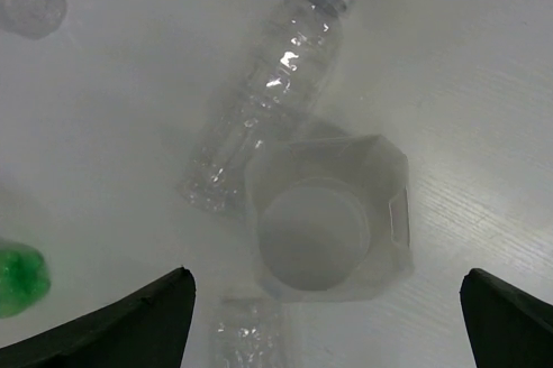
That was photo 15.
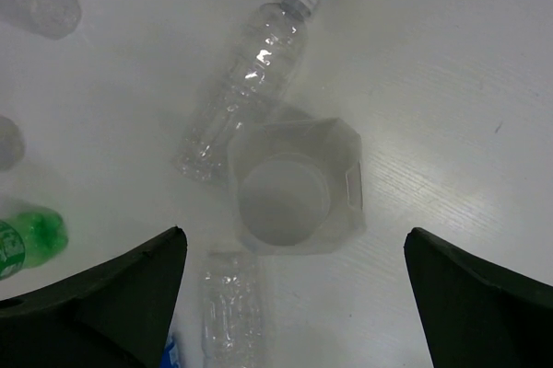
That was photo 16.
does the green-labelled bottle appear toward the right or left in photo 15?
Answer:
left
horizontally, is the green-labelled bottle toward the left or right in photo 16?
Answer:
left
